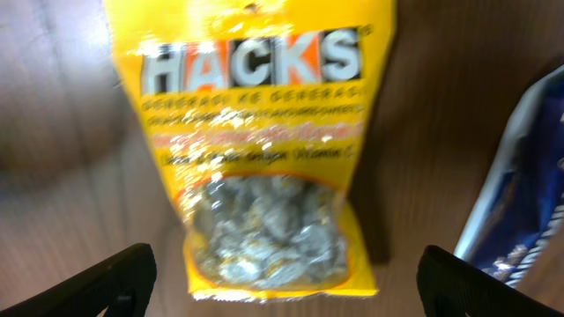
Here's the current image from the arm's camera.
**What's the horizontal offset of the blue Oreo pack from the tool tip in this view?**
Something like 4.7 inches to the right.

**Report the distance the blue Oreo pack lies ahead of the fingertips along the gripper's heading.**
That'd be 1.8 inches.

